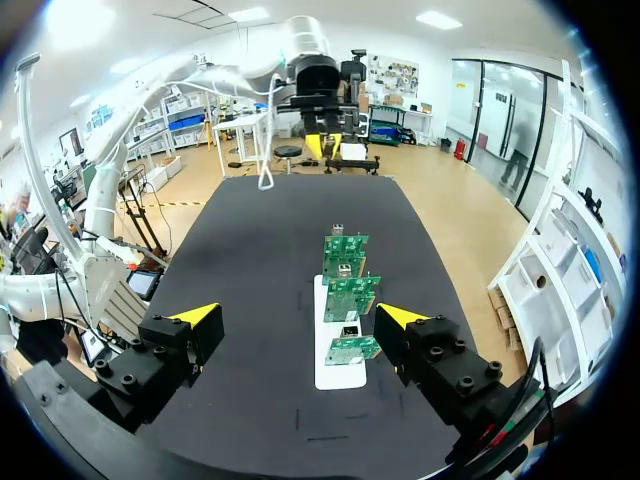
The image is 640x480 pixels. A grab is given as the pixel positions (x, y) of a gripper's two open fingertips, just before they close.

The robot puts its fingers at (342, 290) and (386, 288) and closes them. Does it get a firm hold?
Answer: No

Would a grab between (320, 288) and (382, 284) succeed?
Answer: Yes

